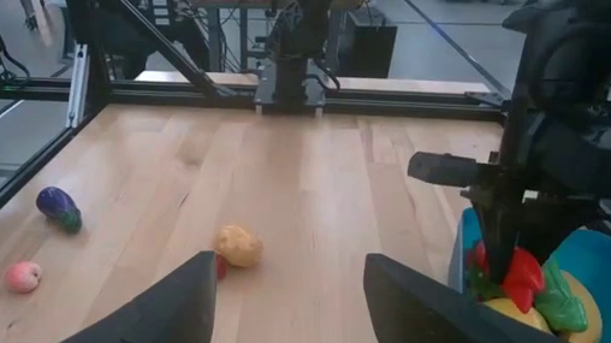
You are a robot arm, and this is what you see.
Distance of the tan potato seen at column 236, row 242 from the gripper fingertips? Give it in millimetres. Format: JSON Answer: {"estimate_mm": 281}
